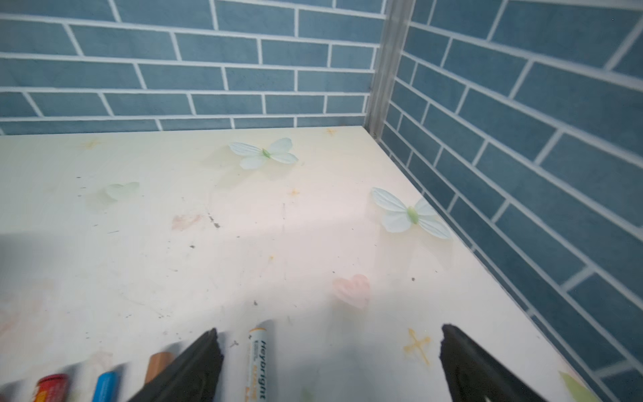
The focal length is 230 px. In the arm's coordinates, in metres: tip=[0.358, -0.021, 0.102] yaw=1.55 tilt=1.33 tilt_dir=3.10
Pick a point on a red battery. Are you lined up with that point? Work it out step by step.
Red battery: at (57, 387)
Where the gripper would land if it went straight down: (311, 394)
Offset right in the image ≈ -0.155 m
Offset up in the image ≈ -0.003 m
Image right, in the arm's axes = (cos(yaw), sin(yaw)) = (cos(1.55), sin(1.55)) = (0.021, 1.000)
Image up, in the arm's axes = (-sin(yaw), cos(yaw)) = (-1.000, 0.021)
Move = offset right × image right + offset up × image up = -0.155 × (0.021, 1.000) + (-0.003) × (-1.000, 0.021) = (0.000, -0.155) m
New position = tip + move = (0.358, -0.021) + (0.000, -0.155) = (0.358, -0.176) m
Length of the move = √(0.000² + (-0.155)²) = 0.155 m
Lined up (within 0.02 m)? 0.155 ≥ 0.02, so no
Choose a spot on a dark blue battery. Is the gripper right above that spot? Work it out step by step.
Dark blue battery: at (108, 380)
Where the gripper would land if it went straight down: (311, 394)
Offset right in the image ≈ -0.129 m
Offset up in the image ≈ 0.001 m
Image right, in the arm's axes = (cos(yaw), sin(yaw)) = (cos(1.55), sin(1.55)) = (0.021, 1.000)
Image up, in the arm's axes = (-sin(yaw), cos(yaw)) = (-1.000, 0.021)
Move = offset right × image right + offset up × image up = -0.129 × (0.021, 1.000) + 0.001 × (-1.000, 0.021) = (-0.004, -0.129) m
New position = tip + move = (0.358, -0.021) + (-0.004, -0.129) = (0.354, -0.150) m
Length of the move = √((-0.004)² + (-0.129)²) = 0.129 m
Lined up (within 0.02 m)? 0.129 ≥ 0.02, so no
